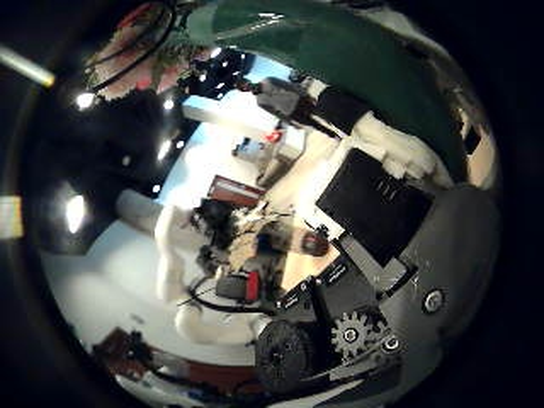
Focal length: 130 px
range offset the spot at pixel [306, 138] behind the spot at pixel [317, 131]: 0.4 metres
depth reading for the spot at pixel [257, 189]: 4.6 metres
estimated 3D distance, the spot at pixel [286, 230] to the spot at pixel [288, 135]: 2.8 metres
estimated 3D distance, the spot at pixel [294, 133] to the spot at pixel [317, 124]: 1.4 metres
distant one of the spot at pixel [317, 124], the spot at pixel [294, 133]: The spot at pixel [294, 133]
